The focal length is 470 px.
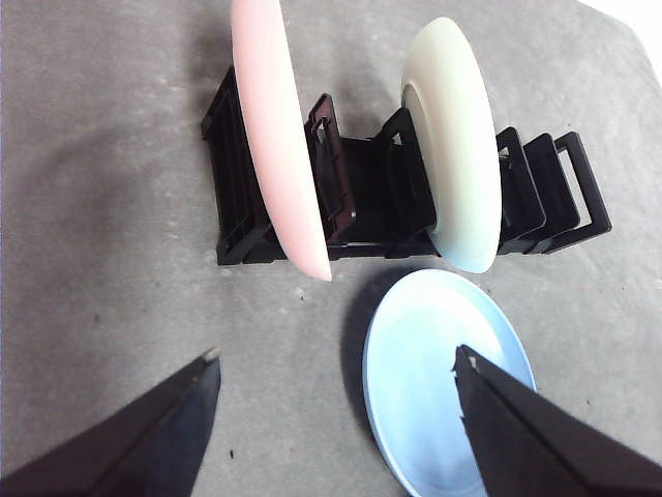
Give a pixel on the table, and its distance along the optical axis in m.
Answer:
[103,207], 0.327 m

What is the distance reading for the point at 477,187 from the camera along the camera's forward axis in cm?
30.2

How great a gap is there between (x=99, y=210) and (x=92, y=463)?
287 millimetres

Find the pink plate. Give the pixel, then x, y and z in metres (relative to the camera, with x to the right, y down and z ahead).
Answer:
(270, 135), at (-0.033, -0.054, 0.223)

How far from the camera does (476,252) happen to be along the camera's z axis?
13.28 inches

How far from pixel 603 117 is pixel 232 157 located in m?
0.658

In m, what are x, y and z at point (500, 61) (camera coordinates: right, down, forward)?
(0.222, -0.259, 0.652)

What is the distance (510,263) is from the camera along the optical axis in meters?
0.519

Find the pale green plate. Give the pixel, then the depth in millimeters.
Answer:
(455, 144), 302 millimeters

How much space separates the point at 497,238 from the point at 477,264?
3.5cm

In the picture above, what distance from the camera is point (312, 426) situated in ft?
1.144

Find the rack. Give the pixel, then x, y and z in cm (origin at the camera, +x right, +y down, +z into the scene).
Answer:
(363, 185), at (2.3, -5.9, 43.5)

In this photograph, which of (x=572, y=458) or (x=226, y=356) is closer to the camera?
(x=572, y=458)

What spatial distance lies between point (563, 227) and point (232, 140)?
34.3cm

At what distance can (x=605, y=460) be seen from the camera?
72mm

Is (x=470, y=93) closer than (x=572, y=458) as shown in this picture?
No

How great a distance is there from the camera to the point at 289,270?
0.382 meters

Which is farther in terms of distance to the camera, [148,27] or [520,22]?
[520,22]

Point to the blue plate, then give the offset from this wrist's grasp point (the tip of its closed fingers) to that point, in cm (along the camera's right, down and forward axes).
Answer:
(440, 383), offset (8.7, 8.8, 28.9)

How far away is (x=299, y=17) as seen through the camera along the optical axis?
19.22 inches

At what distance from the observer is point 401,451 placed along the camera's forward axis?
0.369 meters

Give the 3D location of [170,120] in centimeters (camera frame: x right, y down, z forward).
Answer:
(-13.4, -10.2, 37.5)
